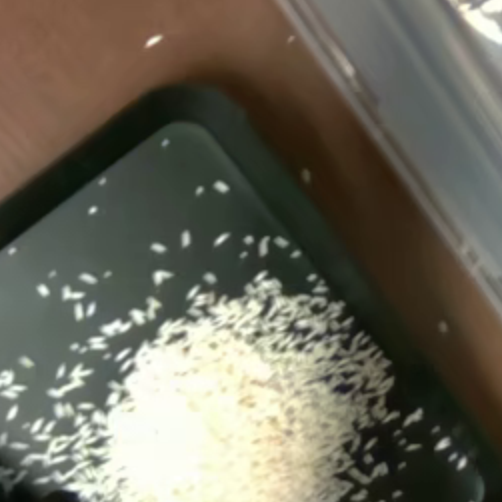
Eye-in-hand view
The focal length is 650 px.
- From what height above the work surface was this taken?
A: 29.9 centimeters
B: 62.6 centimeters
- A
